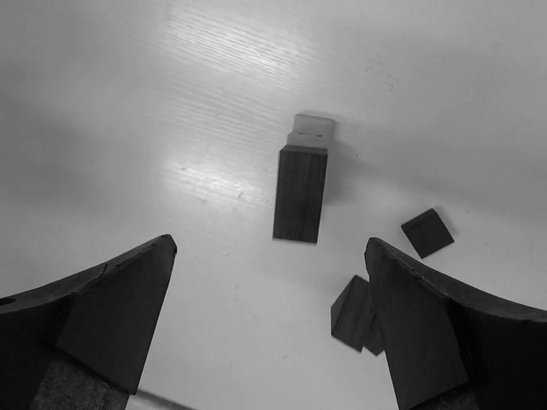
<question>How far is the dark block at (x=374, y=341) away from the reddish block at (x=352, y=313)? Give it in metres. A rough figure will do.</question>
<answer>Roughly 0.04 meters</answer>
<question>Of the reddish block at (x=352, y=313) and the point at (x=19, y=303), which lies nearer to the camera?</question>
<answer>The point at (x=19, y=303)</answer>
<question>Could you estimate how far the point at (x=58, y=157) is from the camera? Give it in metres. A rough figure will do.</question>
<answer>Roughly 0.31 meters</answer>
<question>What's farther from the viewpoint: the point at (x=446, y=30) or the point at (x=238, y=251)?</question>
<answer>The point at (x=238, y=251)</answer>
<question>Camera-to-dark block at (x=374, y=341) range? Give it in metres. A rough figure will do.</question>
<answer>Roughly 0.30 meters</answer>
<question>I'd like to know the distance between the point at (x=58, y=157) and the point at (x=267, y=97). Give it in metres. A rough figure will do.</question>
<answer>Roughly 0.20 meters</answer>
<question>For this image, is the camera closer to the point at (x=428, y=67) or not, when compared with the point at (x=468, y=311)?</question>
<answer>No</answer>
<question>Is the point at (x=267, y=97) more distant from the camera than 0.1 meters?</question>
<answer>Yes</answer>
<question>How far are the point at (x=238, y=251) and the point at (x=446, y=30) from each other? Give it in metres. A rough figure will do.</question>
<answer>Roughly 0.24 meters</answer>
